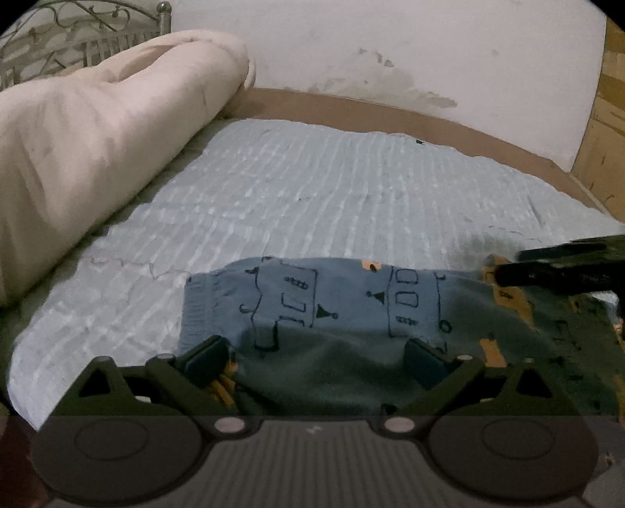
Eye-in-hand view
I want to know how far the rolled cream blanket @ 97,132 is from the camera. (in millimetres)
206 mm

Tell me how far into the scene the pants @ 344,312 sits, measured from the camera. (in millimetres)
181 mm

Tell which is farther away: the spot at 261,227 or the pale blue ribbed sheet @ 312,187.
the pale blue ribbed sheet @ 312,187

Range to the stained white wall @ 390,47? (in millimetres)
951 mm

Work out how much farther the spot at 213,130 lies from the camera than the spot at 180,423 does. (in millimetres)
434 mm

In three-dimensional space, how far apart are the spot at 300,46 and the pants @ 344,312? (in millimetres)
1356 mm

